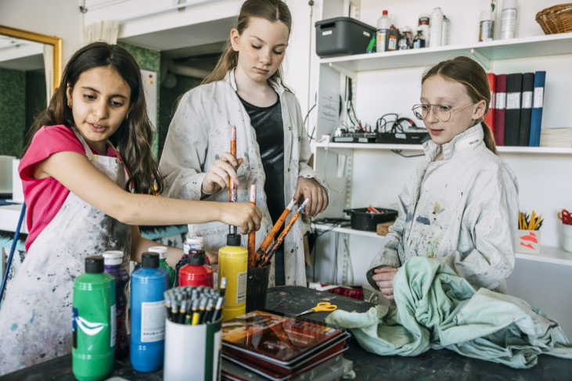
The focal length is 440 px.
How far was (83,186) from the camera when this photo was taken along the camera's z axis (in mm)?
996

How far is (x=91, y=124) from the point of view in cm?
112

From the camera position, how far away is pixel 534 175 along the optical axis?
2.41 meters

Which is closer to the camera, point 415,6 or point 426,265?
point 426,265

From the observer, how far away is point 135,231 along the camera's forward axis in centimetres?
129

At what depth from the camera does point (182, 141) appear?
4.61ft

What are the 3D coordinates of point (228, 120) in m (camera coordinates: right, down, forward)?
(-0.19, -0.24, 1.48)

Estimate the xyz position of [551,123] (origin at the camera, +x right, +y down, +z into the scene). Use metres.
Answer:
(1.41, -0.36, 2.35)

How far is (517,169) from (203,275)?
2174 mm

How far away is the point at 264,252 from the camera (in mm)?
1095

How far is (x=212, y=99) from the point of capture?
148cm

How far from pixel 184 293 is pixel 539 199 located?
2.29m

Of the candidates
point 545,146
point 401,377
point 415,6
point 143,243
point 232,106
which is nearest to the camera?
point 401,377

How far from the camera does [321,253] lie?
3166 mm

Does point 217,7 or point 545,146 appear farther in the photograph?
point 217,7

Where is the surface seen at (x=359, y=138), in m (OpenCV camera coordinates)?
(0.43, -0.31, 2.61)

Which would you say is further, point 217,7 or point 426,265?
point 217,7

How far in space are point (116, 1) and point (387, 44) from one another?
2.92 metres

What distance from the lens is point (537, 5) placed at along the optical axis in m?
2.35

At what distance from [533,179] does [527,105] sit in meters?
0.46

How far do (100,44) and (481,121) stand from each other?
117 cm

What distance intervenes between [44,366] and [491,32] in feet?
7.93

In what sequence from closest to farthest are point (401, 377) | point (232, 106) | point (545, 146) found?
point (401, 377)
point (232, 106)
point (545, 146)
